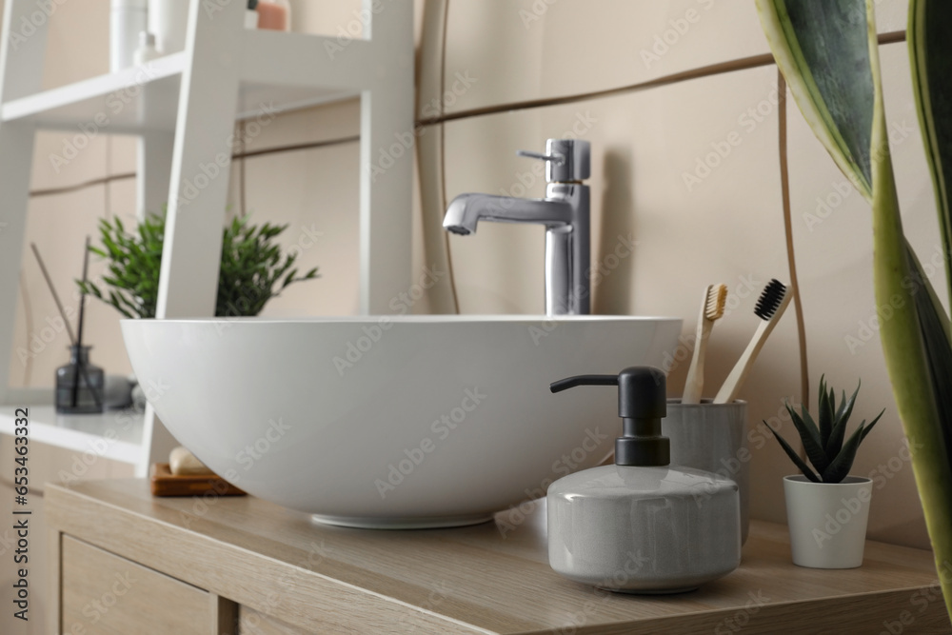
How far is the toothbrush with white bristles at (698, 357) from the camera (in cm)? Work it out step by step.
Edges: (718, 283), (688, 404)
True size ≈ 8.6 cm
Apparent size = √((718 − 688)² + (404 − 283)²) = 125 px
Focal length ≈ 2050 px
Depth = focal length × true size / apparent size = 2050 × 8.6 / 125 = 141.0 cm
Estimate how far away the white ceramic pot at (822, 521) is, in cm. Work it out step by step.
Edges: (848, 476), (848, 569)
True size ≈ 6.0 cm
Apparent size = 569 − 476 = 93 px
Depth = focal length × true size / apparent size = 2050 × 6.0 / 93 = 132.3 cm
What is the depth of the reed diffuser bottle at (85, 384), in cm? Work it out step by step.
Edges: (76, 345), (75, 414)
True size ≈ 7.5 cm
Apparent size = √((76 − 75)² + (414 − 345)²) = 69 px
Depth = focal length × true size / apparent size = 2050 × 7.5 / 69 = 222.8 cm
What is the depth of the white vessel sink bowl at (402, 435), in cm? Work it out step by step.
Edges: (128, 359), (672, 359)
True size ≈ 36.4 cm
Apparent size = 672 − 128 = 544 px
Depth = focal length × true size / apparent size = 2050 × 36.4 / 544 = 137.2 cm
